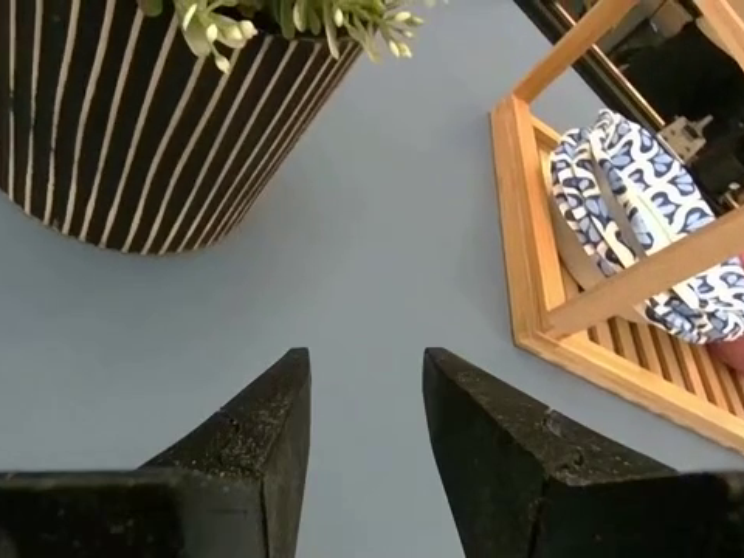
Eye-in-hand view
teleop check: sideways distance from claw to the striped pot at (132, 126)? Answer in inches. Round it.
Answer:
3 inches to the left.
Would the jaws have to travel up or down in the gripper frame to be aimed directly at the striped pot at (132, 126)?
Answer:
Up.
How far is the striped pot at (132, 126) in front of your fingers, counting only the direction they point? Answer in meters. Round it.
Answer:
0.06 meters.
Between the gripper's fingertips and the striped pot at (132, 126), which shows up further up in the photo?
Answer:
The striped pot at (132, 126).
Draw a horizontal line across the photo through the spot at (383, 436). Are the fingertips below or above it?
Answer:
Above.
